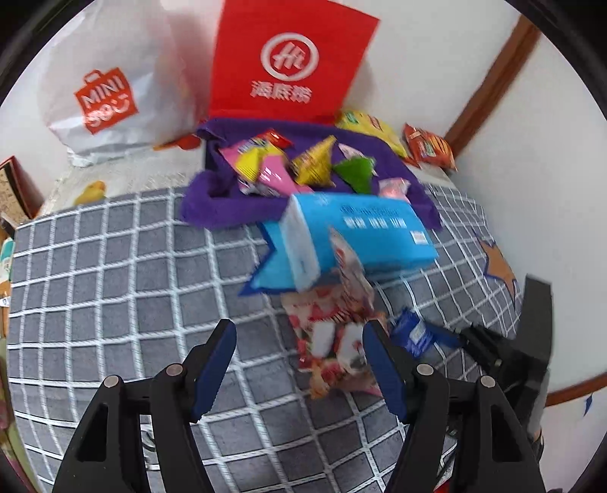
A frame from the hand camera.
1. How far off is the tissue pack at (364, 235) from whoever took this picture? No need to be exact.
The depth at the tissue pack at (364, 235) is 8 in.
2. Checking: how far is the purple towel at (213, 209) from my camera right now? No need to be exact.
In camera coordinates, the purple towel at (213, 209) has a depth of 8 in.
3. Work out how much farther the point at (302, 71) lies from the camera than the point at (239, 322) does. No need to be exact.
Behind the point at (239, 322), at a greater camera distance, sits the point at (302, 71), by 3 in.
4. What distance is there between the purple towel at (213, 209) and the point at (285, 399)? No need to be exact.
The Euclidean distance from the purple towel at (213, 209) to the point at (285, 399) measures 7 in.
5. So how far away from us is the point at (396, 312) in this picture? No need to be exact.
From the look of it, the point at (396, 312) is 10 in from the camera.
6. which is deeper the point at (285, 399) or the red paper bag at (288, 65)
Of the point at (285, 399) and the red paper bag at (288, 65), the one sitting further away is the red paper bag at (288, 65).
7. How far back from the lens is the point at (150, 221)? No need to be exact.
The range from the camera to the point at (150, 221) is 9 in.
